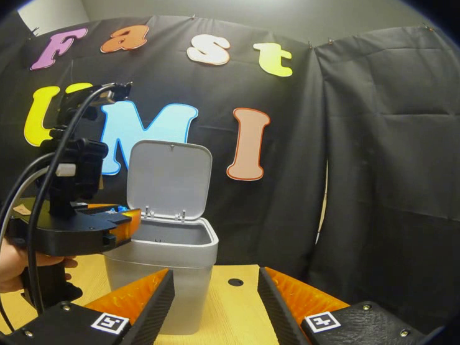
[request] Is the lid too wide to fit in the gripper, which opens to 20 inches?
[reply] no
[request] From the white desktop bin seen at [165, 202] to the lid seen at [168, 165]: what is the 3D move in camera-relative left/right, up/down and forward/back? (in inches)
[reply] 0.5 inches to the right, then 4.0 inches up, then 0.9 inches back
